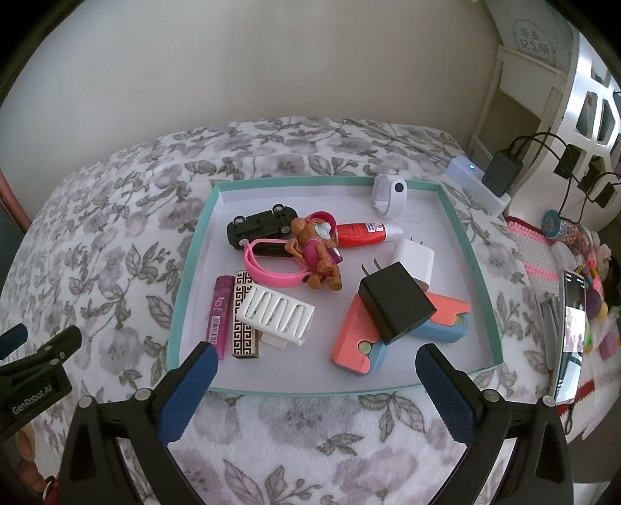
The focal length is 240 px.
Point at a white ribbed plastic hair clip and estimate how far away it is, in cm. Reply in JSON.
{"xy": [283, 318], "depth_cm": 16.1}
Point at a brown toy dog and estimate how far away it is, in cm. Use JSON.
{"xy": [309, 246], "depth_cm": 20.2}
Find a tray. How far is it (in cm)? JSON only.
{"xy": [296, 370], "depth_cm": 18.6}
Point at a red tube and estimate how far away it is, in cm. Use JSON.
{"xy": [354, 234], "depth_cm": 23.0}
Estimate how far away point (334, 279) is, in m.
0.194
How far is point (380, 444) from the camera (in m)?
0.153
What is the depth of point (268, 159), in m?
0.320
